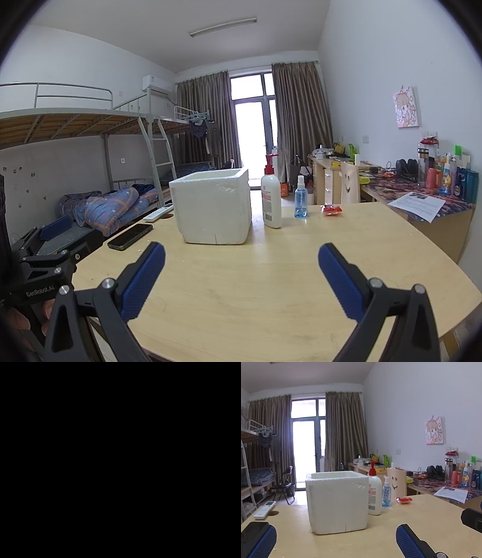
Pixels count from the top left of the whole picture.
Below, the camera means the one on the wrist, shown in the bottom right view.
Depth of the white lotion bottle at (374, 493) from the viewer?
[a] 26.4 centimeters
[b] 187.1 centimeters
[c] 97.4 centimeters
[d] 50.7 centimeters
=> d
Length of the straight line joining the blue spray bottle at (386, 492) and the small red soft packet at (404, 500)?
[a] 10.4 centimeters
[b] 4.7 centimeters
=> a
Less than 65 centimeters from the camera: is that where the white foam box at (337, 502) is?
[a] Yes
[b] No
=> a
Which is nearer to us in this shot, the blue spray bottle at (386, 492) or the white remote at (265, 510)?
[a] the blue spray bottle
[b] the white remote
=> b
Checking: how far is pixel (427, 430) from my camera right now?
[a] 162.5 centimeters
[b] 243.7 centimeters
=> a
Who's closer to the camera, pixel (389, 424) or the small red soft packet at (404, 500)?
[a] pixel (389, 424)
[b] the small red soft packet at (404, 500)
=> b
